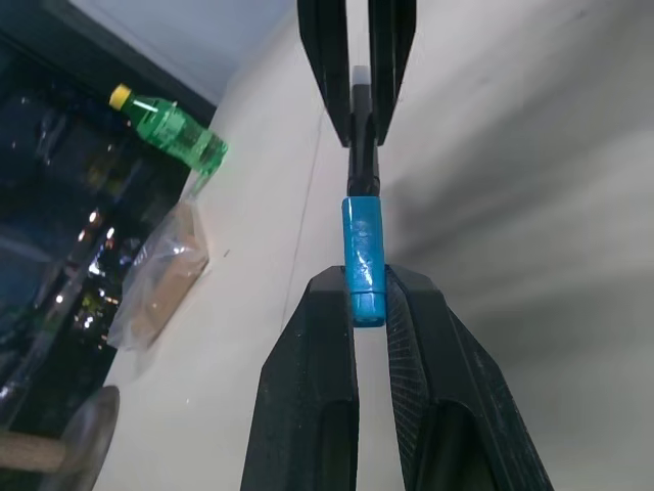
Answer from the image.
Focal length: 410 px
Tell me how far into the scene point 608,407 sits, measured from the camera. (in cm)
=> approximately 11.2cm
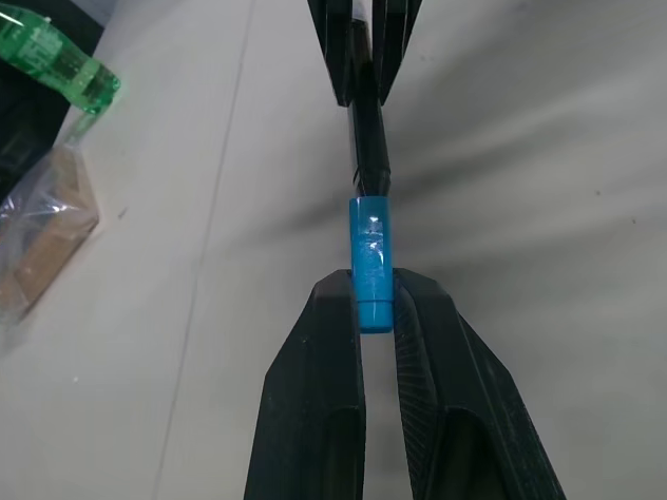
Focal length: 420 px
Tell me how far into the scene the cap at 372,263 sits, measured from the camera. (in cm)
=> approximately 9.9cm
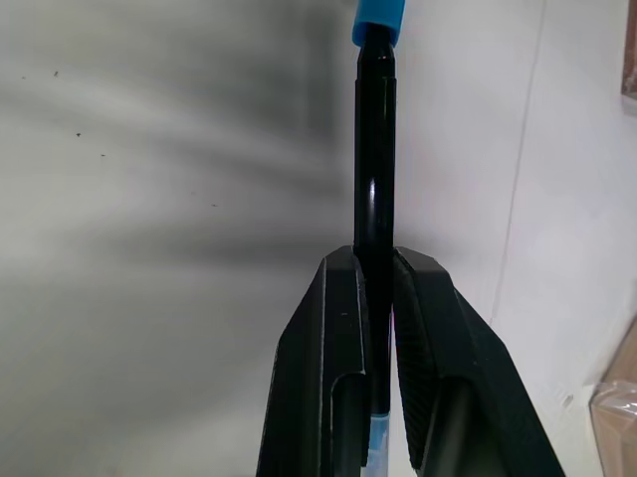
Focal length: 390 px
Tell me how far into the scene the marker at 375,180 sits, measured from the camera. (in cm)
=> approximately 9.2cm
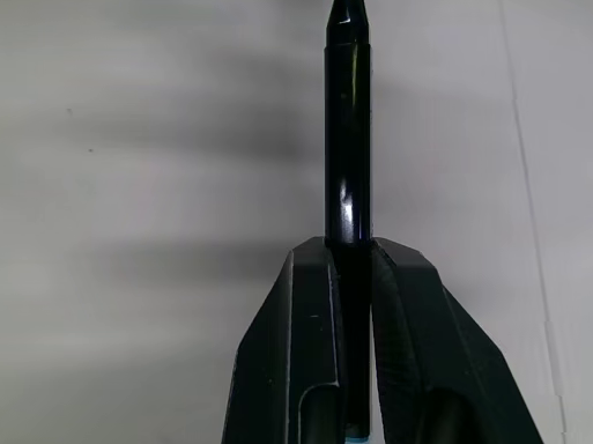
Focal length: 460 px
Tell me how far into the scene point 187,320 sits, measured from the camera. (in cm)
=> approximately 14.8cm
